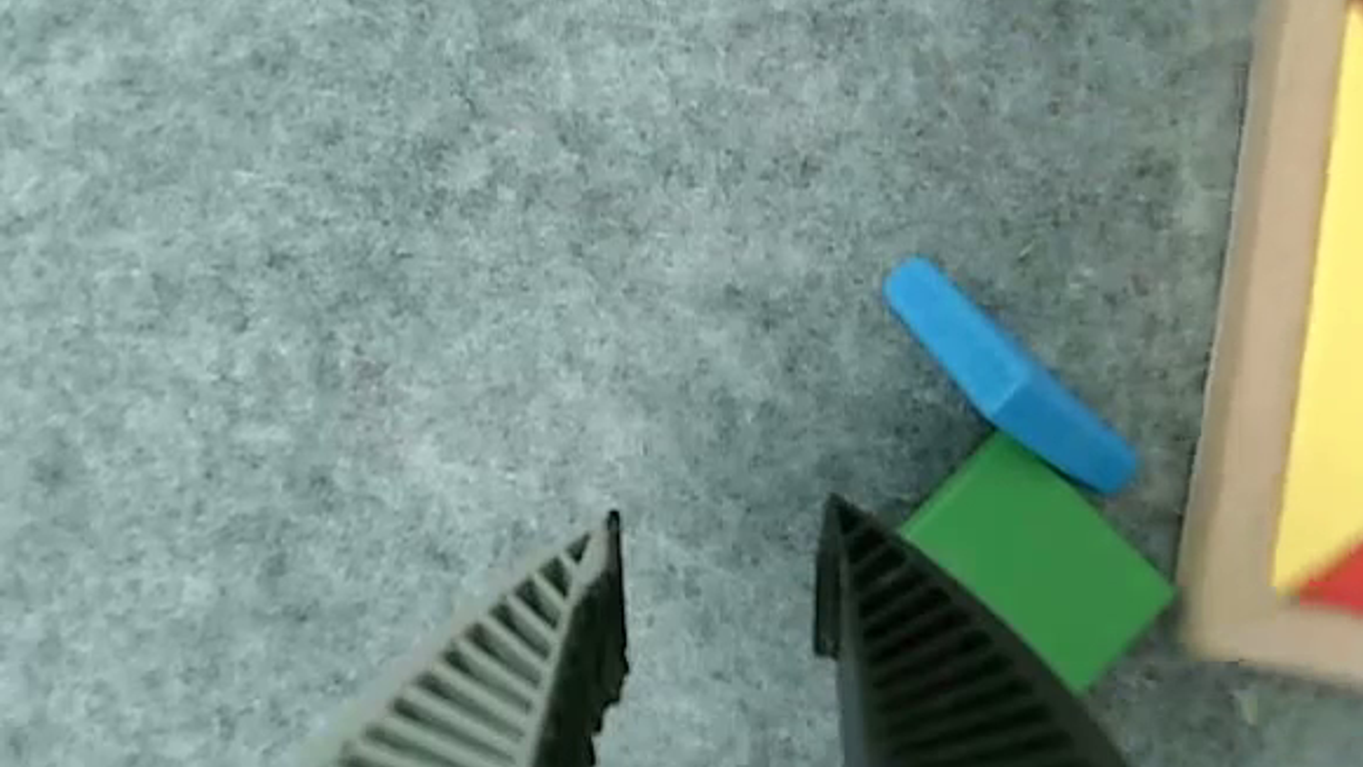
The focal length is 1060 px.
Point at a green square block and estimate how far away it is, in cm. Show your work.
Location: (1002, 526)
Edge pixels: (951, 477), (1131, 641)
Apparent size = √((1131 - 951)² + (641 - 477)²) = 244 px
Physical size ≈ 3.6 cm
Distance from the camera = focal length × physical size / apparent size = 1060 × 3.6 / 244 = 15.6 cm
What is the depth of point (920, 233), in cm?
17.4
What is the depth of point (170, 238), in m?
0.169
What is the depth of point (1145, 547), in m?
0.169
